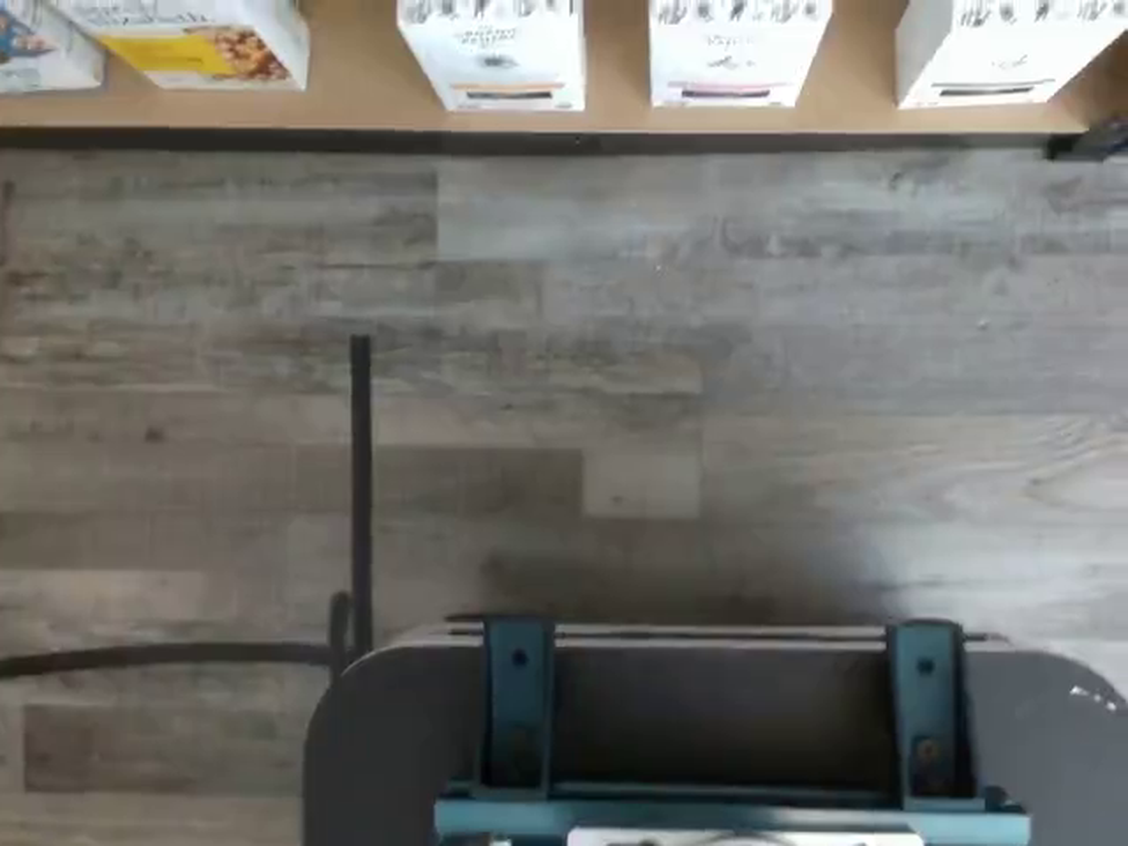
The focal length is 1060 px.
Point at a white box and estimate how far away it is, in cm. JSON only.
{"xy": [490, 53], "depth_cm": 78.5}
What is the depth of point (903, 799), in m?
0.581
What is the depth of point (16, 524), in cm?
101.3
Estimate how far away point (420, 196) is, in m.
0.993
